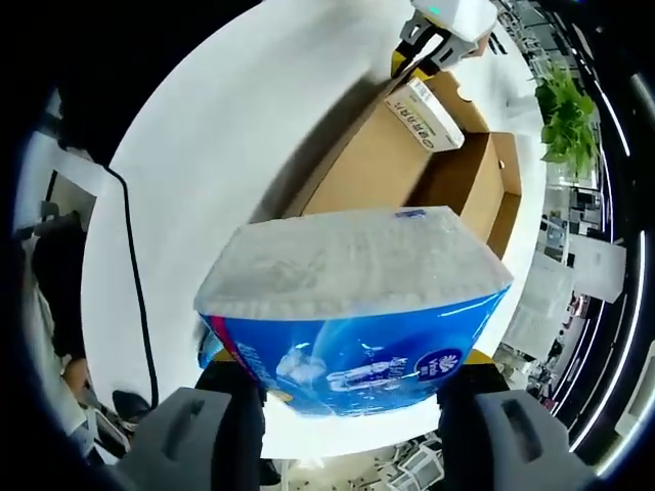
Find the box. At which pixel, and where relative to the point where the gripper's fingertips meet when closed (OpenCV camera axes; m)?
(394,154), offset (0.065, -0.188, 0.152)

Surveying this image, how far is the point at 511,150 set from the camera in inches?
9.56

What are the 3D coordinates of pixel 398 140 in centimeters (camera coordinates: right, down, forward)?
(8.4, -15.7, 27.7)

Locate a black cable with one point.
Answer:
(136,277)

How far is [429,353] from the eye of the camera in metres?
0.05

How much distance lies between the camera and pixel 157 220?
17.3 centimetres

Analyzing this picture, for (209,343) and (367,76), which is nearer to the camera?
(209,343)

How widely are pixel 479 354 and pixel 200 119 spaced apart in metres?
0.31

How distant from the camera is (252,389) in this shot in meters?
0.06

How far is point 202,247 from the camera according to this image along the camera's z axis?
20.3cm

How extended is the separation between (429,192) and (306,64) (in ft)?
0.81

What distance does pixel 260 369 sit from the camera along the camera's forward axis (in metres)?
0.06

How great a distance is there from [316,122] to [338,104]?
0.04 metres

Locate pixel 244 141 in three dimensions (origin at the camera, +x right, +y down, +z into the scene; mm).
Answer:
(-106, -118, 200)

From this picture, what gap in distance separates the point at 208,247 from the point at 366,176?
211 mm

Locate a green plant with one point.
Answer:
[567, 113]

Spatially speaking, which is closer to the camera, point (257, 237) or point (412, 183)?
point (257, 237)

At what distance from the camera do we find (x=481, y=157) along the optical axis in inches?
9.33

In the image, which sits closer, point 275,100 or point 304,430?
point 275,100

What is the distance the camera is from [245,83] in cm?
18.1
